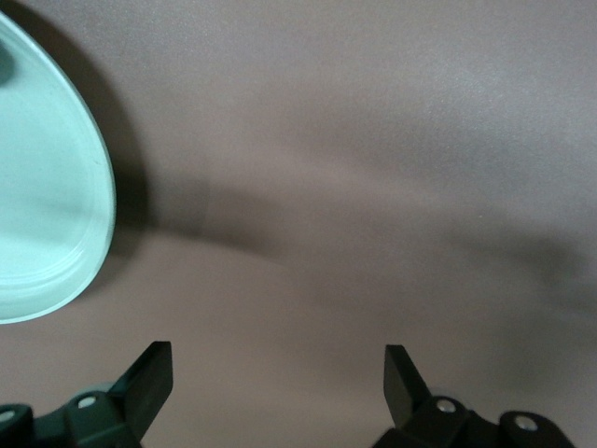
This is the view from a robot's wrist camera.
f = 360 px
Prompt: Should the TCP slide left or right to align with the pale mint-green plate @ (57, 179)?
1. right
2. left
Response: 2

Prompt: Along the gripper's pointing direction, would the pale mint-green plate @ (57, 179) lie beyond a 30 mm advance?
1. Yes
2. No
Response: 1

